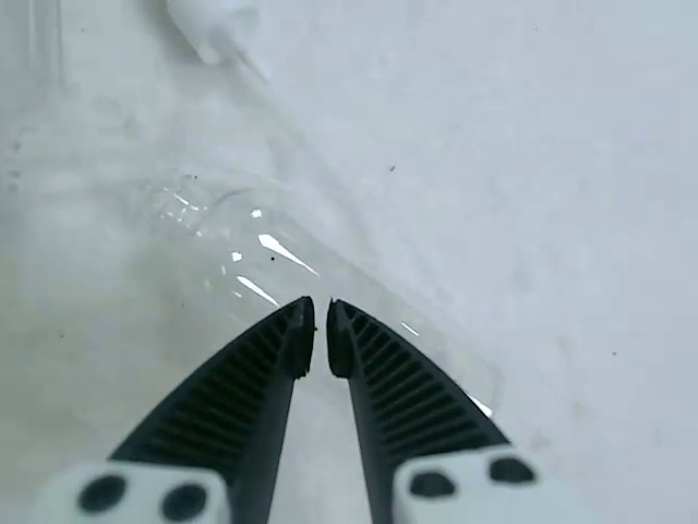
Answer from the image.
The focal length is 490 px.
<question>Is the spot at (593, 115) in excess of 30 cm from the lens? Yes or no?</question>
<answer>no</answer>
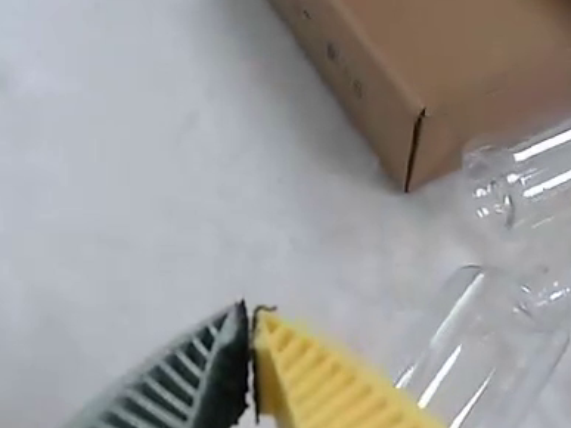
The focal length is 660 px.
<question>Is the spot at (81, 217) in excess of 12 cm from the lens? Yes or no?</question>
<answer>yes</answer>
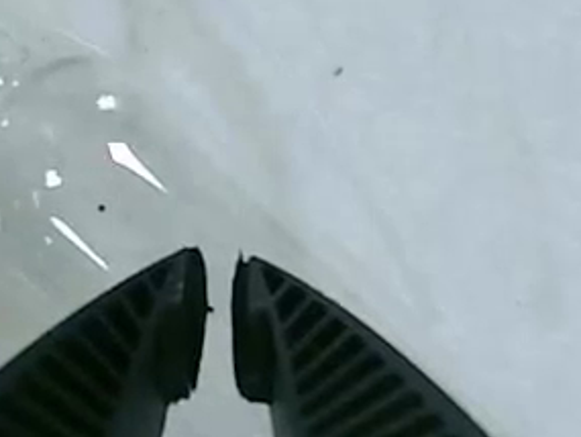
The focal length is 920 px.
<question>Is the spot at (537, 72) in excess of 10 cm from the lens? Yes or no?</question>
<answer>yes</answer>
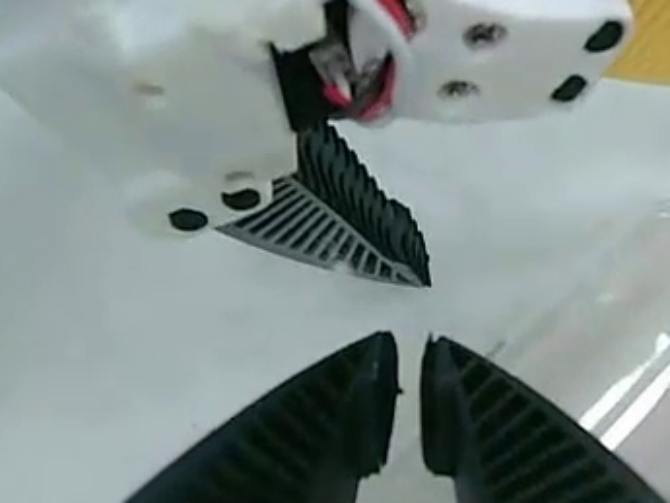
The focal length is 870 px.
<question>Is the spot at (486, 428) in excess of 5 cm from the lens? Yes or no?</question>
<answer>yes</answer>
